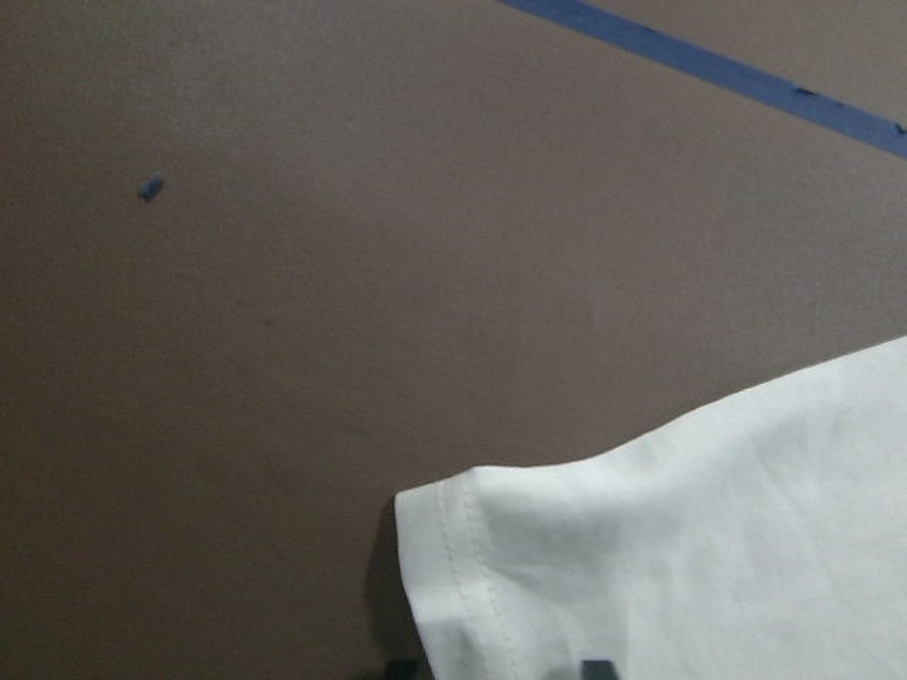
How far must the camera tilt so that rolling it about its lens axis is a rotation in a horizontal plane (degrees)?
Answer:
~14°.
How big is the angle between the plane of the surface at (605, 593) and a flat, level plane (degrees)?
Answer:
~6°.
